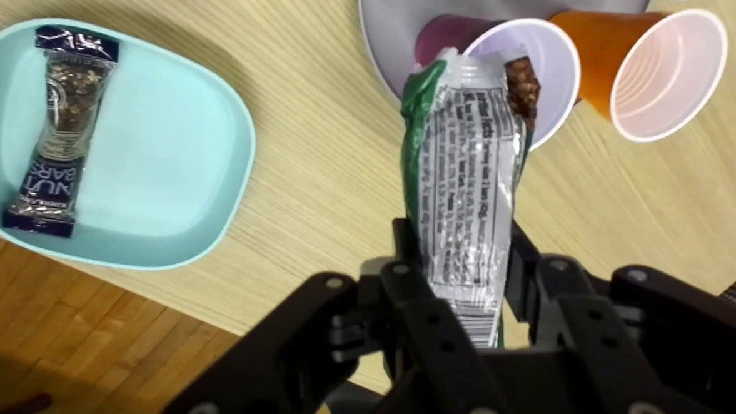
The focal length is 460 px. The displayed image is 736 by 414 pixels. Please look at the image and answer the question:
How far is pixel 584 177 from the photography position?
1.630 feet

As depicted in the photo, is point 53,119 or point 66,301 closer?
point 53,119

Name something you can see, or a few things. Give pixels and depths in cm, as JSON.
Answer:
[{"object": "dark-blue-ended nut bar", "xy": [70, 125], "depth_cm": 33.3}, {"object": "green-and-silver wrapped bar", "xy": [468, 165], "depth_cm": 12.9}]

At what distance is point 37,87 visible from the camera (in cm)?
33.0

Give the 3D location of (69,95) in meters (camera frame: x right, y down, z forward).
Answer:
(-0.209, -0.078, 0.322)

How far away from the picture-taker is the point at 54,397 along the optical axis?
143.7 centimetres

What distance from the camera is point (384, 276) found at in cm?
12.5

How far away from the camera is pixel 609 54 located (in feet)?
1.09

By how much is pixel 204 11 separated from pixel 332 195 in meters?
0.19

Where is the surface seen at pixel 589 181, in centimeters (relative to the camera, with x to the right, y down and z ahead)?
(24.2, -2.8, 50.1)

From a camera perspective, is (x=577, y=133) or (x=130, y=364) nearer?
(x=577, y=133)

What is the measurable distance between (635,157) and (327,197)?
0.34 metres

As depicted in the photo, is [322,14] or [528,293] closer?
[528,293]

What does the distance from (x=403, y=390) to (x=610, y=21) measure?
360mm

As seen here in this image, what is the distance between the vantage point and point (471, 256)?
139 millimetres

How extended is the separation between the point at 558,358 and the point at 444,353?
25mm

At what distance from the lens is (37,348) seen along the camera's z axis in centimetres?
132.8

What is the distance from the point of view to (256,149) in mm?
394
